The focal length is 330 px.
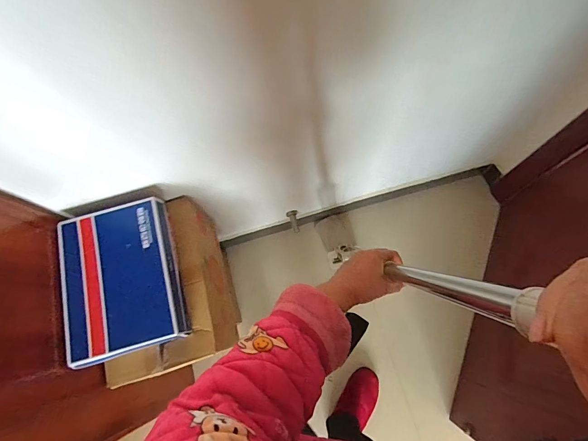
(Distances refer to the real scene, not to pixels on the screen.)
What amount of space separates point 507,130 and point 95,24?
1.199 m

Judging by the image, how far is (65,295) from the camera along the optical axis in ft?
2.269

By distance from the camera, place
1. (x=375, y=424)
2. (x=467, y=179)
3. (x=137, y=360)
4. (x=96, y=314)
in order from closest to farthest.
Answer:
(x=96, y=314)
(x=137, y=360)
(x=375, y=424)
(x=467, y=179)

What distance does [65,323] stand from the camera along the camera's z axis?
26.53 inches

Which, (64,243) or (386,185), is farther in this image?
(386,185)

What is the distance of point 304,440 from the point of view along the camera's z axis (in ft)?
1.565

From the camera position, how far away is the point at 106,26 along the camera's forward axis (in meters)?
0.677

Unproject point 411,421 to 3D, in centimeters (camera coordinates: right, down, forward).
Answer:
(38.5, 65.9, 109.3)

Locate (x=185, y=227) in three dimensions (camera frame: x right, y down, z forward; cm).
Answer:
(-27.8, 1.7, 85.1)

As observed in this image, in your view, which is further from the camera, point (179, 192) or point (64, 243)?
point (179, 192)

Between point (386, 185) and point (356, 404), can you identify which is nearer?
point (356, 404)

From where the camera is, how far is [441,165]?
49.64 inches

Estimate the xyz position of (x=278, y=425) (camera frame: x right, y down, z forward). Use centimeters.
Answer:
(-1.4, 18.5, 30.1)

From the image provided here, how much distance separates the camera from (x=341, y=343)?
38.8 cm

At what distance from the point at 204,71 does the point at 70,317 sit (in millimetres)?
630

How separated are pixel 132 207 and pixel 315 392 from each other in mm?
590

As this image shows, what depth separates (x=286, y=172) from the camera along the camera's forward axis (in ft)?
3.214

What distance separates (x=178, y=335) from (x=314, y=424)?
632mm

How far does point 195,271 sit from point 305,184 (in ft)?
1.380

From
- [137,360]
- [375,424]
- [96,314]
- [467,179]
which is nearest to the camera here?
[96,314]

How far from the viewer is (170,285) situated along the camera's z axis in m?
0.704

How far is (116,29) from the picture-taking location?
0.689 metres

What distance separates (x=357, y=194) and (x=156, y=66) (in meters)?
0.778
